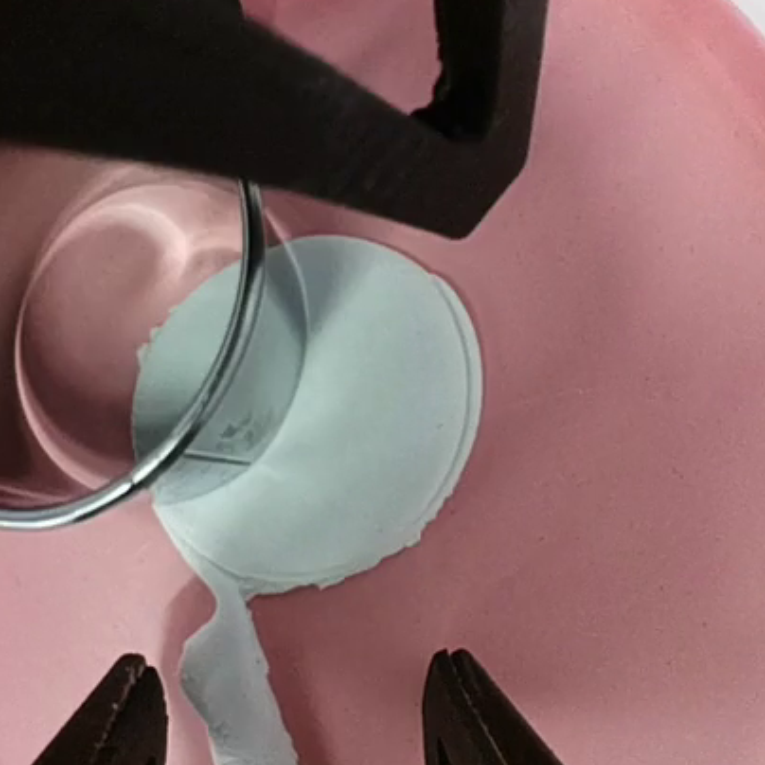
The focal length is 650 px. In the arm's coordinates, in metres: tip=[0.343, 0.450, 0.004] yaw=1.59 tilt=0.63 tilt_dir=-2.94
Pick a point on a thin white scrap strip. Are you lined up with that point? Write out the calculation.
Thin white scrap strip: pixel (235, 701)
Going straight down, the gripper lands at: (318, 669)
Offset right in the image ≈ -0.014 m
Offset up in the image ≈ -0.007 m
Image right, in the arm's axes = (cos(yaw), sin(yaw)) = (cos(1.59), sin(1.59)) = (-0.019, 1.000)
Image up, in the arm's axes = (-sin(yaw), cos(yaw)) = (-1.000, -0.019)
Move = offset right · image right + offset up · image up = -0.014 · (-0.019, 1.000) + (-0.007) · (-1.000, -0.019) = (0.007, -0.014) m
New position = tip + move = (0.343, 0.450) + (0.007, -0.014) = (0.350, 0.436) m
Distance to move = √(0.007² + (-0.014)²) = 0.016 m
Lined up (within 0.02 m)? 0.016 < 0.02, so yes
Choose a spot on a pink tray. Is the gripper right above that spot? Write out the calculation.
Pink tray: pixel (693, 462)
Going straight down, the gripper lands at: (318, 669)
Offset right in the image ≈ 0.063 m
Offset up in the image ≈ 0.032 m
Image right, in the arm's axes = (cos(yaw), sin(yaw)) = (cos(1.59), sin(1.59)) = (-0.019, 1.000)
Image up, in the arm's axes = (-sin(yaw), cos(yaw)) = (-1.000, -0.019)
Move = offset right · image right + offset up · image up = 0.063 · (-0.019, 1.000) + 0.032 · (-1.000, -0.019) = (-0.033, 0.062) m
New position = tip + move = (0.343, 0.450) + (-0.033, 0.062) = (0.310, 0.512) m
Distance to move = √((-0.033)² + 0.062²) = 0.070 m
Lined up (within 0.02 m)? 0.070 ≥ 0.02, so no
